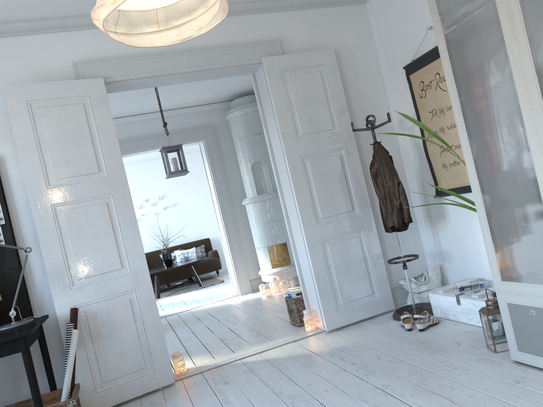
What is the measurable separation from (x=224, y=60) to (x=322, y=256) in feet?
5.91

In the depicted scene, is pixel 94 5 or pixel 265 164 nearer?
pixel 94 5

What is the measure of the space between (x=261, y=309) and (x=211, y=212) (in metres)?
5.61

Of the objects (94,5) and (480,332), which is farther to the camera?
(94,5)

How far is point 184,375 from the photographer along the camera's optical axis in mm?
3631

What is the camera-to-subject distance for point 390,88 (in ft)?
14.0

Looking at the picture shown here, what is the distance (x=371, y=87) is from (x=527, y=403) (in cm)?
296

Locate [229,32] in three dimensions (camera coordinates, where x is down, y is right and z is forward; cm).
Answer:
(-149, -35, 389)

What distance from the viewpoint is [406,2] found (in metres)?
3.80

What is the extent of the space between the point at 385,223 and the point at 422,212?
0.58m

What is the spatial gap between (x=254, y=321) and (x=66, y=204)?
2.42 metres

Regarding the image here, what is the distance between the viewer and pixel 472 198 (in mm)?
3590

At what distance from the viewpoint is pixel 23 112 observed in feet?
10.6

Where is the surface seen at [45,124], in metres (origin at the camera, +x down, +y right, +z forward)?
(-0.61, -1.58, 3.28)

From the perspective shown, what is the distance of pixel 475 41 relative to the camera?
16.2ft

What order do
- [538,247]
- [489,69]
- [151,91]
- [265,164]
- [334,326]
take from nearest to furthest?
[334,326], [538,247], [489,69], [151,91], [265,164]

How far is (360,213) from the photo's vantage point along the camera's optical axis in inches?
160

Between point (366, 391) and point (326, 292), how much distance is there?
135 cm

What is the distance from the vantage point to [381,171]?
3.77 m

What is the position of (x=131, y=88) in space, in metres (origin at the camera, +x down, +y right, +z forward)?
(-1.00, -1.12, 3.77)

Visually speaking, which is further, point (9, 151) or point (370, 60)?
point (370, 60)

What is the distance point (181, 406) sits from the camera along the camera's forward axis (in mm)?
3036

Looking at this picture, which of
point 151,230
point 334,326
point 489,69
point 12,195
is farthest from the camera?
point 151,230
